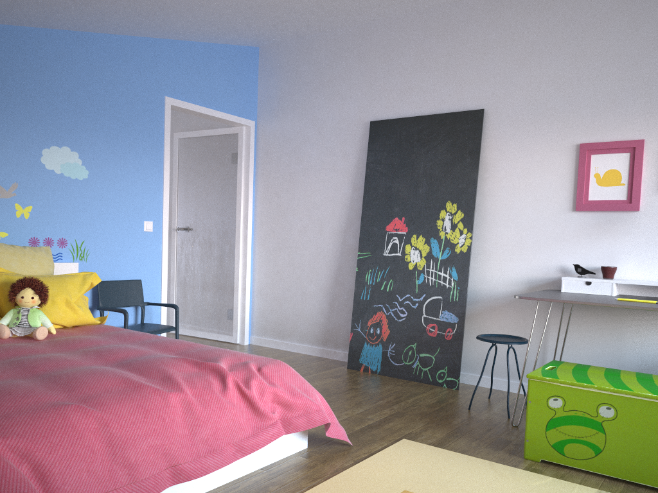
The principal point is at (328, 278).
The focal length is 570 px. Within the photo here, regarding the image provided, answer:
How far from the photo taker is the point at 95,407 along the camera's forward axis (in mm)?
1950

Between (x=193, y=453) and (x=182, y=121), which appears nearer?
(x=193, y=453)

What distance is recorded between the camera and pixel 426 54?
4.36 meters

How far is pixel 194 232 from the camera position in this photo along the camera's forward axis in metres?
5.74

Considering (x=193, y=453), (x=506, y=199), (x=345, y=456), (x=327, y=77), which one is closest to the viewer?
(x=193, y=453)

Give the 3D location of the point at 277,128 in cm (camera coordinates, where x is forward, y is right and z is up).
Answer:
(526, -48, 138)

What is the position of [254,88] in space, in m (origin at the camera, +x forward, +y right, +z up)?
(5.35, -0.70, 1.78)

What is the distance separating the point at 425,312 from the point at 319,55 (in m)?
2.45

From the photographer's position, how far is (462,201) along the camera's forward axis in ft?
13.5

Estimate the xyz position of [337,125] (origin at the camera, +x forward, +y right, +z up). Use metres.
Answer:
(4.86, 0.07, 1.30)

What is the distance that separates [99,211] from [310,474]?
2663mm

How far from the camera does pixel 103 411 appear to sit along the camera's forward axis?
6.39ft

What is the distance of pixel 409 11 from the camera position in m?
4.40

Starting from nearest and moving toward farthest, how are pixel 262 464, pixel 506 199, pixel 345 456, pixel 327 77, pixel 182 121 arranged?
pixel 262 464, pixel 345 456, pixel 506 199, pixel 327 77, pixel 182 121

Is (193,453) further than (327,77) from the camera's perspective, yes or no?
No

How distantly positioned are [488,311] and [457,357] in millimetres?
417

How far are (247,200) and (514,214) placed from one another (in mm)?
2509

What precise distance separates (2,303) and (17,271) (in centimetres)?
33

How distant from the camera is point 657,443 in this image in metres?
2.43

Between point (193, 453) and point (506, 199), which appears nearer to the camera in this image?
point (193, 453)

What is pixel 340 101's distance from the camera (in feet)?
15.9

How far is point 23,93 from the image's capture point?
366cm

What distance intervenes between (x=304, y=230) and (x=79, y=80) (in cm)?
212
